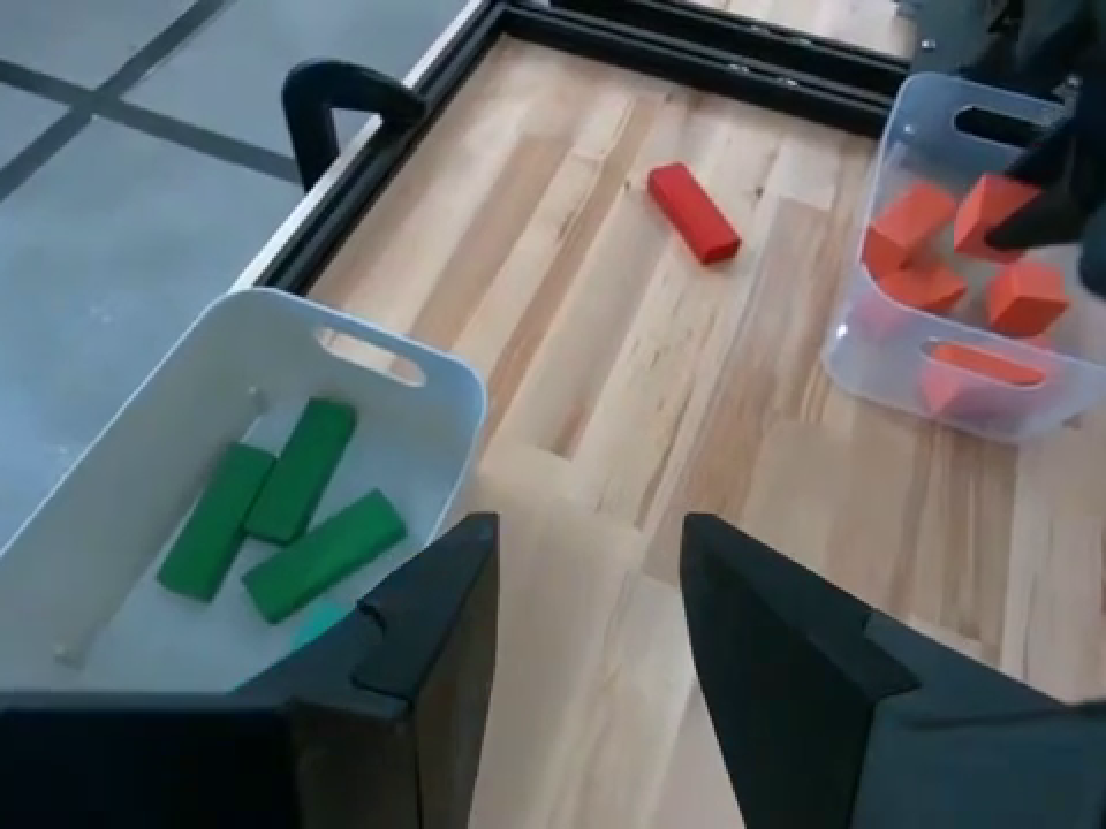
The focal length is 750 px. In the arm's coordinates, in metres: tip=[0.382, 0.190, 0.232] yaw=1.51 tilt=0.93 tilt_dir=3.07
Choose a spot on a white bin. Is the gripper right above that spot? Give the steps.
White bin: at (65, 620)
Spot straight below the gripper: (553, 783)
Offset right in the picture ≈ -0.207 m
Offset up in the picture ≈ 0.056 m
Picture right, in the arm's axes = (cos(yaw), sin(yaw)) = (cos(1.51), sin(1.51)) = (0.061, 0.998)
Picture up, in the arm's axes = (-sin(yaw), cos(yaw)) = (-0.998, 0.061)
Move = offset right · picture right + offset up · picture up = -0.207 · (0.061, 0.998) + 0.056 · (-0.998, 0.061) = (-0.069, -0.203) m
Target = tip + move = (0.382, 0.190) + (-0.069, -0.203) = (0.313, -0.013) m
Length of the move = √((-0.069)² + (-0.203)²) = 0.214 m
Lined up (within 0.02 m)? 0.214 ≥ 0.02, so no
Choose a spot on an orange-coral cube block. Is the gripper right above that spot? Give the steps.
Orange-coral cube block: at (998, 196)
Spot straight below the gripper: (553, 783)
Offset right in the picture ≈ 0.224 m
Offset up in the picture ≈ 0.255 m
Picture right, in the arm's axes = (cos(yaw), sin(yaw)) = (cos(1.51), sin(1.51)) = (0.061, 0.998)
Picture up, in the arm's axes = (-sin(yaw), cos(yaw)) = (-0.998, 0.061)
Move = offset right · picture right + offset up · picture up = 0.224 · (0.061, 0.998) + 0.255 · (-0.998, 0.061) = (-0.241, 0.239) m
Target = tip + move = (0.382, 0.190) + (-0.241, 0.239) = (0.141, 0.429) m
Length of the move = √((-0.241)² + 0.239²) = 0.339 m
Lined up (within 0.02 m)? 0.339 ≥ 0.02, so no
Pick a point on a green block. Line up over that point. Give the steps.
Green block: at (358, 533)
Spot straight below the gripper: (553, 783)
Offset right in the picture ≈ -0.091 m
Offset up in the picture ≈ 0.103 m
Picture right, in the arm's axes = (cos(yaw), sin(yaw)) = (cos(1.51), sin(1.51)) = (0.061, 0.998)
Picture up, in the arm's axes = (-sin(yaw), cos(yaw)) = (-0.998, 0.061)
Move = offset right · picture right + offset up · picture up = -0.091 · (0.061, 0.998) + 0.103 · (-0.998, 0.061) = (-0.108, -0.085) m
Target = tip + move = (0.382, 0.190) + (-0.108, -0.085) = (0.274, 0.105) m
Length of the move = √((-0.108)² + (-0.085)²) = 0.137 m
Lined up already (within 0.02 m)? 0.137 ≥ 0.02, so no
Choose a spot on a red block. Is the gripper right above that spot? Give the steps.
Red block: at (706, 231)
Spot straight below the gripper: (553, 783)
Offset right in the picture ≈ 0.096 m
Offset up in the picture ≈ 0.307 m
Picture right, in the arm's axes = (cos(yaw), sin(yaw)) = (cos(1.51), sin(1.51)) = (0.061, 0.998)
Picture up, in the arm's axes = (-sin(yaw), cos(yaw)) = (-0.998, 0.061)
Move = offset right · picture right + offset up · picture up = 0.096 · (0.061, 0.998) + 0.307 · (-0.998, 0.061) = (-0.301, 0.115) m
Target = tip + move = (0.382, 0.190) + (-0.301, 0.115) = (0.081, 0.305) m
Length of the move = √((-0.301)² + 0.115²) = 0.322 m
Lined up (within 0.02 m)? 0.322 ≥ 0.02, so no
